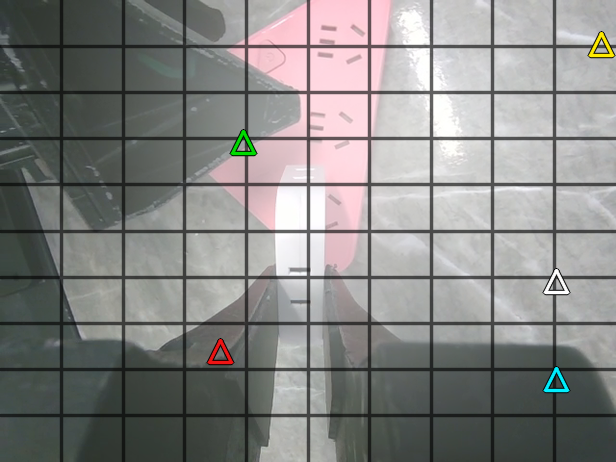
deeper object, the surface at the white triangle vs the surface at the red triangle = The surface at the white triangle
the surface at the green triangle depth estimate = 14 centimeters
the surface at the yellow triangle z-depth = 18 centimeters
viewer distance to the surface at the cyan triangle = 3 centimeters
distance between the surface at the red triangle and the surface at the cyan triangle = 5 centimeters
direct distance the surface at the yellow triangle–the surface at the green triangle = 18 centimeters
